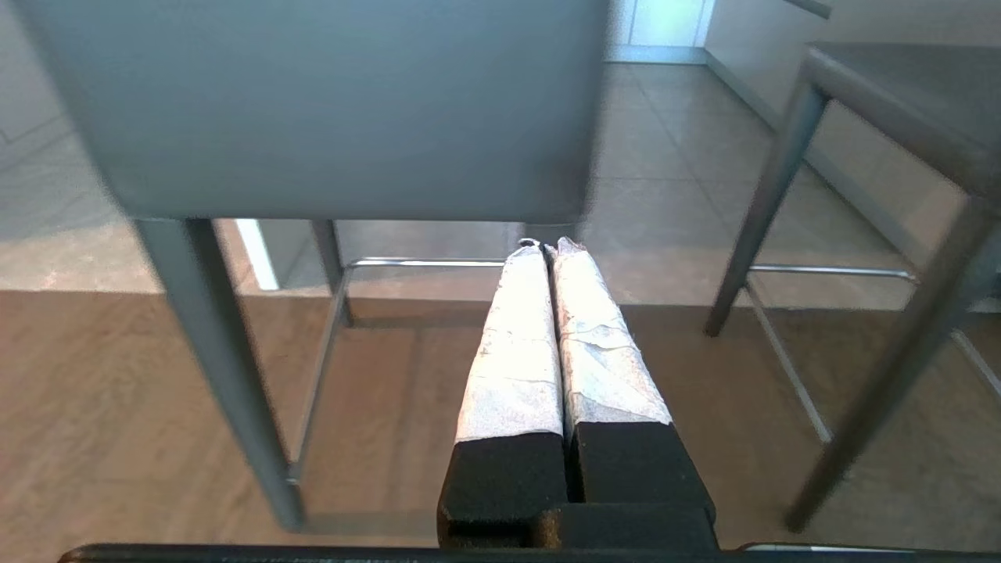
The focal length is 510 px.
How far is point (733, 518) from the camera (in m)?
0.769
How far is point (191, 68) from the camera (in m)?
0.325
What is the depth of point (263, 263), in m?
1.091
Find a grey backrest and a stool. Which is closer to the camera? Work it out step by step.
Grey backrest: pixel (266, 108), depth ≈ 34.3 cm
Stool: pixel (919, 88), depth ≈ 55.6 cm
Depths: 34.3 < 55.6
Closer: grey backrest
